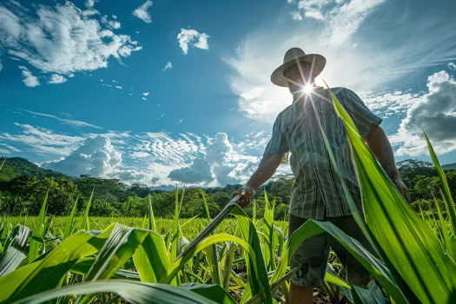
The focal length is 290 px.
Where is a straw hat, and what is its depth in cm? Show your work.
Position in the image: (295, 59)
Edges: (271, 75), (323, 56)
Apparent size = sqrt((323 - 271)**2 + (75 - 56)**2) = 55 px
Physical size ~ 35.5 cm
Distance from the camera = focal length * physical size / apparent size = 290 * 35.5 / 55 = 187.2 cm
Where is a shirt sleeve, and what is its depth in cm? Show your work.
Position in the image: (360, 113)
Edges: (344, 89), (371, 129)
Apparent size = sqrt((371 - 344)**2 + (129 - 89)**2) = 48 px
Physical size ~ 24.3 cm
Distance from the camera = focal length * physical size / apparent size = 290 * 24.3 / 48 = 146.8 cm
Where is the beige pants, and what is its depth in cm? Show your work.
Position in the image: (321, 254)
Edges: (292, 256), (374, 251)
Apparent size = sqrt((374 - 292)**2 + (256 - 251)**2) = 82 px
Physical size ~ 41.1 cm
Distance from the camera = focal length * physical size / apparent size = 290 * 41.1 / 82 = 145.4 cm
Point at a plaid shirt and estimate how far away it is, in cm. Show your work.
Position in the image: (315, 155)
Edges: (317, 218), (322, 89)
Apparent size = sqrt((322 - 317)**2 + (218 - 89)**2) = 129 px
Physical size ~ 68.1 cm
Distance from the camera = focal length * physical size / apparent size = 290 * 68.1 / 129 = 153.1 cm
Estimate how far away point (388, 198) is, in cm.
49.2
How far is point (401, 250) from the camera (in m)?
0.501
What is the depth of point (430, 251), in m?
0.496
